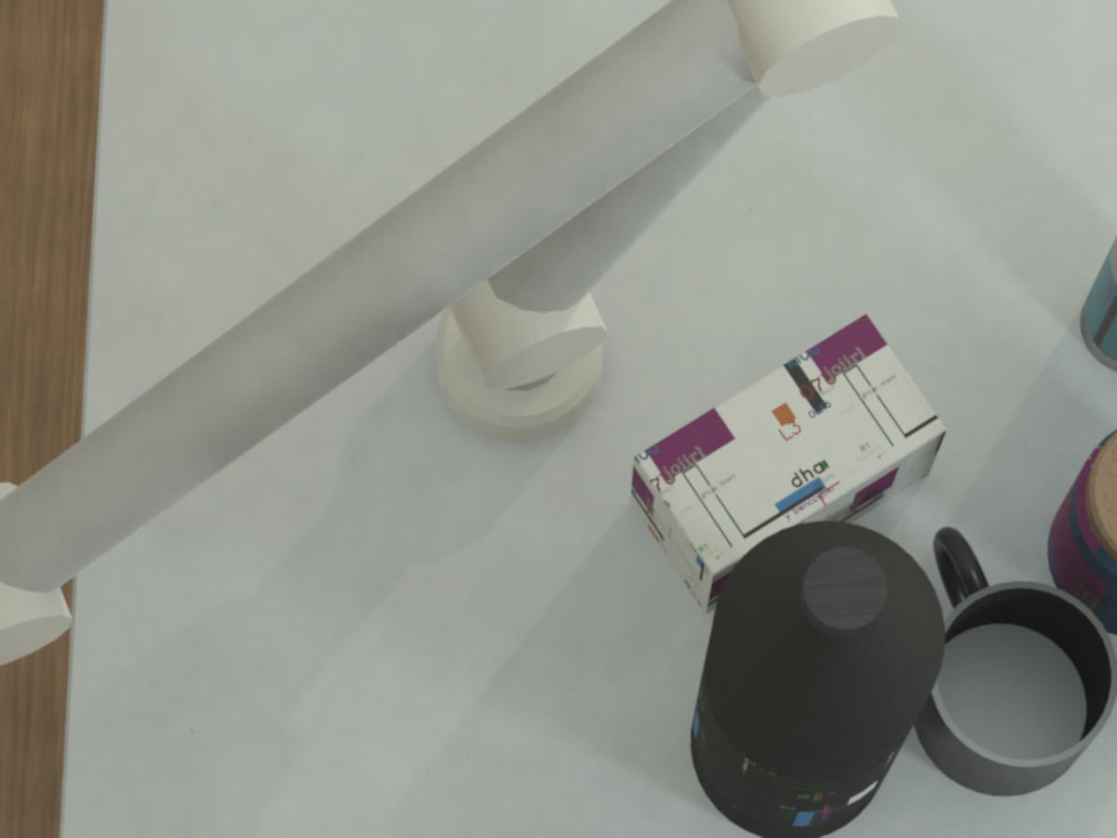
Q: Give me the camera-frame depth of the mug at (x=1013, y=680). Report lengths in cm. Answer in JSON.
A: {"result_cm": 155}
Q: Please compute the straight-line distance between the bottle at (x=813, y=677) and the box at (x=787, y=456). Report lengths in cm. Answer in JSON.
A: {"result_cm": 23}
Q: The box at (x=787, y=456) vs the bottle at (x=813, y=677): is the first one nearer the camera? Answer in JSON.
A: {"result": false}
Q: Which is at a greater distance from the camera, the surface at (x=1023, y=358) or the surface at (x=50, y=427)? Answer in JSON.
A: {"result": "surface at (x=50, y=427)"}
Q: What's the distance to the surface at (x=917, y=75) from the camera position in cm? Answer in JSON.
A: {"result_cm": 163}
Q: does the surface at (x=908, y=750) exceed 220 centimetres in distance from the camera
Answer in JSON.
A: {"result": false}
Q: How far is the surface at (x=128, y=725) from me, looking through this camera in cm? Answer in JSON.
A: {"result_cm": 155}
